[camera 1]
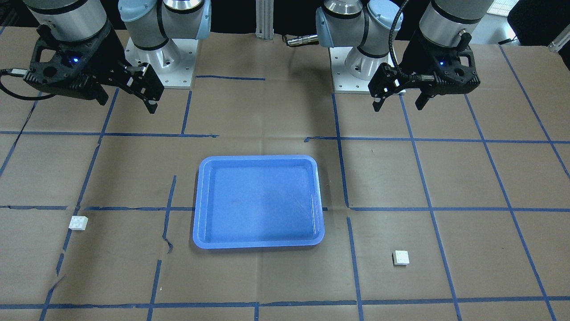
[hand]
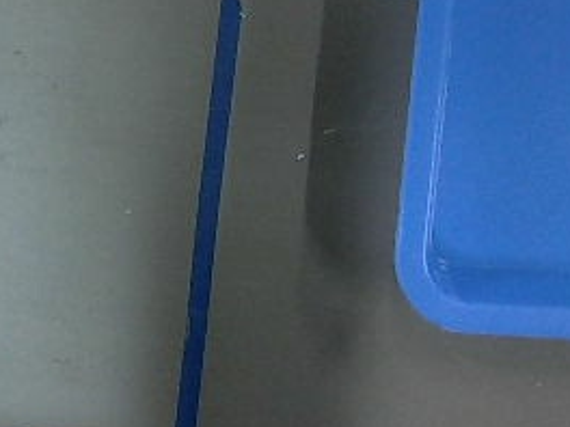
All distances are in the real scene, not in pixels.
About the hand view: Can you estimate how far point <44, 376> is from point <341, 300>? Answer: approx. 14.8 centimetres
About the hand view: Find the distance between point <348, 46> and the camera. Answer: approx. 47.0 centimetres
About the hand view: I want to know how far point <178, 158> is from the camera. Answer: approx. 46.9 centimetres
